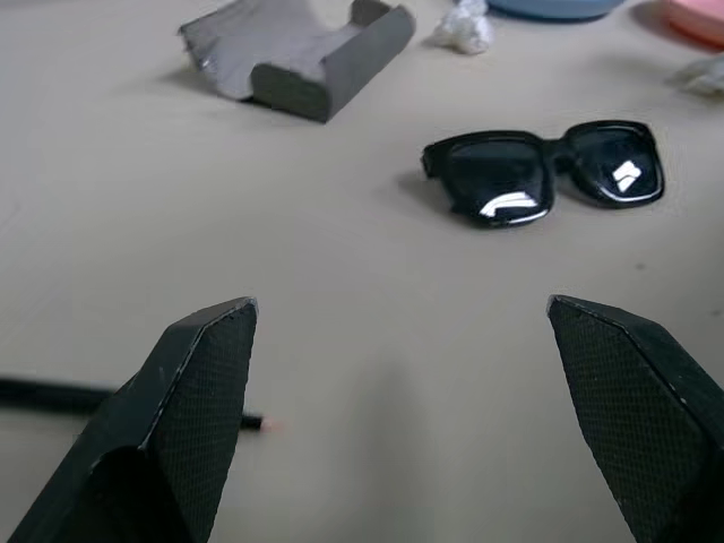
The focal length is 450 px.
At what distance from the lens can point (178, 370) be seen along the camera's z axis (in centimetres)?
6.4

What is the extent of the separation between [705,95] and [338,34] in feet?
0.969

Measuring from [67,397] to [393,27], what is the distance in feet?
1.058

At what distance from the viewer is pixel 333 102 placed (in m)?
0.279

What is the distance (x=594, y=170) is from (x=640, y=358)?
199 mm

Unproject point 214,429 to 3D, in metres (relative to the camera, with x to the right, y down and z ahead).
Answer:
(-0.025, 0.026, 0.074)

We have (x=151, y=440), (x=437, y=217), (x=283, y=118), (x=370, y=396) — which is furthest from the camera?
(x=283, y=118)

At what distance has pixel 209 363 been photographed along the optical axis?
7.4 centimetres

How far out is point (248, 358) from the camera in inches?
3.79

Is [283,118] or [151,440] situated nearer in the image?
[151,440]

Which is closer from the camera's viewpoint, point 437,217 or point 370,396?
point 370,396

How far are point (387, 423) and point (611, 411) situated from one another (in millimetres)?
80

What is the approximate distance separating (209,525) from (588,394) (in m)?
0.071

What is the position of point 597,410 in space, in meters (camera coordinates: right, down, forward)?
(0.043, 0.025, 0.081)

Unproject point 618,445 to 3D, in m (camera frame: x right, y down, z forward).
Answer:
(0.043, 0.029, 0.074)

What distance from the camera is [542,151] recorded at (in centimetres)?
23.3

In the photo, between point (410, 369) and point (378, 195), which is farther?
point (378, 195)

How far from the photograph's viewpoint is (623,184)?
237mm

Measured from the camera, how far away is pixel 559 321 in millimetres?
98

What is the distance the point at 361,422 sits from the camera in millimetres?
144

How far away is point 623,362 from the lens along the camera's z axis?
72 mm

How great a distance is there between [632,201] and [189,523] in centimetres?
25.1

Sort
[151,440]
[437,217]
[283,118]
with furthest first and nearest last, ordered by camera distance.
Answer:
[283,118] > [437,217] > [151,440]
